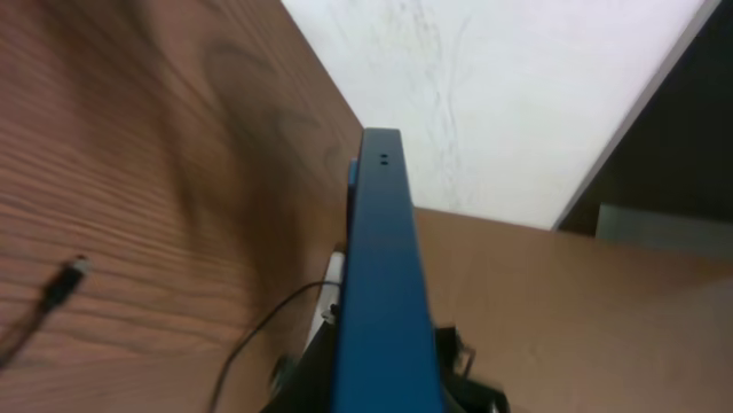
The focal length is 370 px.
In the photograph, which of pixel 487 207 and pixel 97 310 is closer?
pixel 97 310

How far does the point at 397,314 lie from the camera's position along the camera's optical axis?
69mm

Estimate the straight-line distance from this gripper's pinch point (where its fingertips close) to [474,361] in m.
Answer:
0.895

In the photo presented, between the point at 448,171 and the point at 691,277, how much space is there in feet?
1.889

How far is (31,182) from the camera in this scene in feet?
0.686

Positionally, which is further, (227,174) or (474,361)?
(474,361)

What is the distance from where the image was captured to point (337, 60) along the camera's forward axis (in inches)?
18.00

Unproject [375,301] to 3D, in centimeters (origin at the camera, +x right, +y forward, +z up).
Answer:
(0.1, 7.2, -1.8)

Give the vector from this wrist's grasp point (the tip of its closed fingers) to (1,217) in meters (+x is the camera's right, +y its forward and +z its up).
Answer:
(-0.198, 0.105, 0.028)

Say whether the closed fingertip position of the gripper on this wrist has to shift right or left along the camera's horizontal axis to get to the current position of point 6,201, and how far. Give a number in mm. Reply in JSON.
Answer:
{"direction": "left", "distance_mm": 196}

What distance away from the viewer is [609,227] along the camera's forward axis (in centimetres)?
85.8

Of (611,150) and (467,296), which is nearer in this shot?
(611,150)

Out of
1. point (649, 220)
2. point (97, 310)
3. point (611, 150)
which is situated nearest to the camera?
point (97, 310)

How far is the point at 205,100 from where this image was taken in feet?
1.023

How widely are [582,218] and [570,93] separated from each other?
56.5 cm

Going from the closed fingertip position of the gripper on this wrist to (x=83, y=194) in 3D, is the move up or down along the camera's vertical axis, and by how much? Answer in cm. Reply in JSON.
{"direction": "up", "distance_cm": 4.2}

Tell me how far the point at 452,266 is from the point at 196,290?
72.8cm

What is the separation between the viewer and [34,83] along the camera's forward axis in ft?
0.663

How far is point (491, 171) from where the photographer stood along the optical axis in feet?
2.232

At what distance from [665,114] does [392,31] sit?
0.354 metres

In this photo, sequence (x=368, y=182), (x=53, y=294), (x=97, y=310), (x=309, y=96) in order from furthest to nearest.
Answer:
(x=309, y=96), (x=97, y=310), (x=53, y=294), (x=368, y=182)

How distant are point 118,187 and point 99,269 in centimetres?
5.8

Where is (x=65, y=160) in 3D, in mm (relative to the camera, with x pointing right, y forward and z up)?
(-184, 223, 28)

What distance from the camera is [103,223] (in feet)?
0.824

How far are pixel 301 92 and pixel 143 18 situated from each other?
20.8 centimetres

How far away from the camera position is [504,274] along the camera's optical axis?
912 millimetres

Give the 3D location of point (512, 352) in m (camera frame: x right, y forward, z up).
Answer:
(0.333, 0.863, -0.339)
